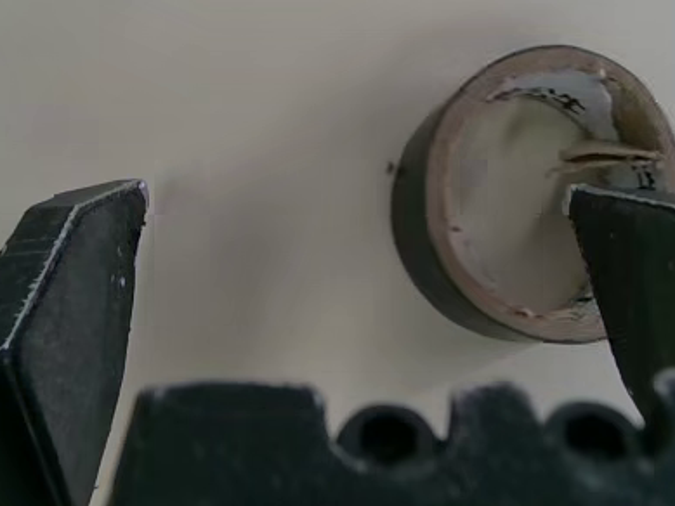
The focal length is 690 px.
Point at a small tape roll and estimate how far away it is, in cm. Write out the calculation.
Pixel: (550, 118)
Opposite edges: (460, 324), (603, 57)
Apparent span = sqrt((603 - 460)^2 + (324 - 57)^2) = 303 px
Real span ≈ 5.1 cm
Distance = focal length * real span / apparent span = 690 * 5.1 / 303 = 11.6 cm
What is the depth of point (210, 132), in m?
0.119
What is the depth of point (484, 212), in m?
0.123
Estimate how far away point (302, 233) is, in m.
0.119
